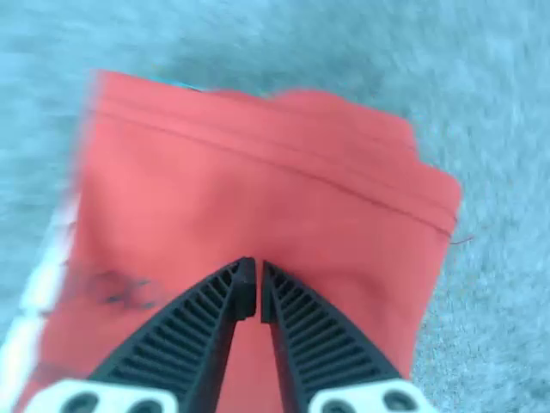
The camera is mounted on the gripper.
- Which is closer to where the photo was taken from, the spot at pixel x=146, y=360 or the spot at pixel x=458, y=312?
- For the spot at pixel x=146, y=360 versus the spot at pixel x=458, y=312, closer to the camera is the spot at pixel x=146, y=360.
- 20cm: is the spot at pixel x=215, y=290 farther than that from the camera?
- no
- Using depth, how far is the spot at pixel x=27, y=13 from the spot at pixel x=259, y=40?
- Measured point to point, the spot at pixel x=27, y=13 and the spot at pixel x=259, y=40 are 13.9cm apart.
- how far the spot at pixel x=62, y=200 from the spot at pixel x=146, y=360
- Straight-line distance, the spot at pixel x=62, y=200 to the spot at pixel x=146, y=360: 17.1cm.
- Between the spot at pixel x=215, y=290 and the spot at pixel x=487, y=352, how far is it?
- Taking depth into account, the spot at pixel x=487, y=352 and the spot at pixel x=215, y=290 are 19.3cm apart.
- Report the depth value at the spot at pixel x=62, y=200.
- As far as I can tell, the spot at pixel x=62, y=200 is 22.1cm from the camera.
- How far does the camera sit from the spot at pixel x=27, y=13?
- The z-distance from the camera to the spot at pixel x=27, y=13 is 22.9cm.
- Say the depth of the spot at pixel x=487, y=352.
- The distance between the lens and the spot at pixel x=487, y=352 is 23.2cm.
